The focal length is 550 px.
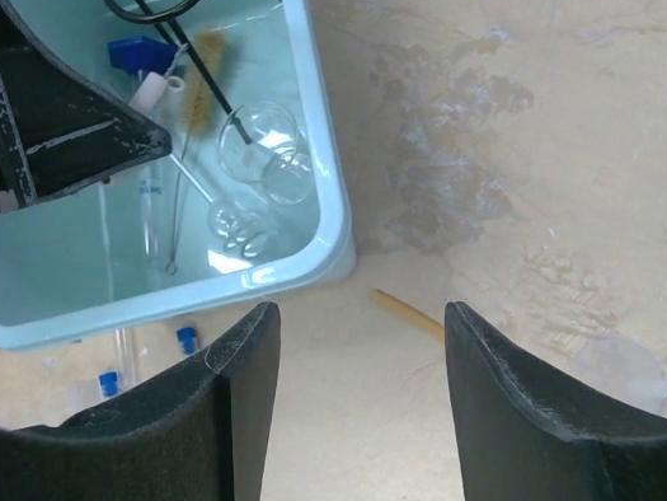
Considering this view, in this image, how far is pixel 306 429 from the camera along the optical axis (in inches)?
15.36

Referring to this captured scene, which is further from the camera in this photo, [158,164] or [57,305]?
[158,164]

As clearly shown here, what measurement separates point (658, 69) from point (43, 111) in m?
0.386

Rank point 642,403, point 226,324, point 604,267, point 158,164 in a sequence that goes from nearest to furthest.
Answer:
point 642,403
point 604,267
point 226,324
point 158,164

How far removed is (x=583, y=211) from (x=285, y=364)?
0.779 ft

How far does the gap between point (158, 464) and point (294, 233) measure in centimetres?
35.9

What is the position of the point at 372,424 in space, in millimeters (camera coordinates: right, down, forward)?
(28, 120, 379)

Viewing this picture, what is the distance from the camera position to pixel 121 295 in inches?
15.97

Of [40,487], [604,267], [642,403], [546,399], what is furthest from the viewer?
[604,267]

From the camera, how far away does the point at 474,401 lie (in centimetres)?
10.4

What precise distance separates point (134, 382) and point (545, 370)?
1.290 feet

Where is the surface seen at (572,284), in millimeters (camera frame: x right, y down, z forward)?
(162, 23, 364)

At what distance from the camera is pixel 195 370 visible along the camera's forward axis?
0.098 metres

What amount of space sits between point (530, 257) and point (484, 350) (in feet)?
0.959

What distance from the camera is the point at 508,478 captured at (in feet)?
0.264

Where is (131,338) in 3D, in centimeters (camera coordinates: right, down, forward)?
(-15.7, 6.9, 43.9)

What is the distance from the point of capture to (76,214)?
38.9 centimetres

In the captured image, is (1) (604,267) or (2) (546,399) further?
(1) (604,267)

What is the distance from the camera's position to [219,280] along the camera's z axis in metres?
0.271

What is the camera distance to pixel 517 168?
0.390 m

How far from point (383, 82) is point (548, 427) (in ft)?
1.302

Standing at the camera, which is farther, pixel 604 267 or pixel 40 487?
pixel 604 267

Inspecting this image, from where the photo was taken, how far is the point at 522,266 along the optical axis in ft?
1.229
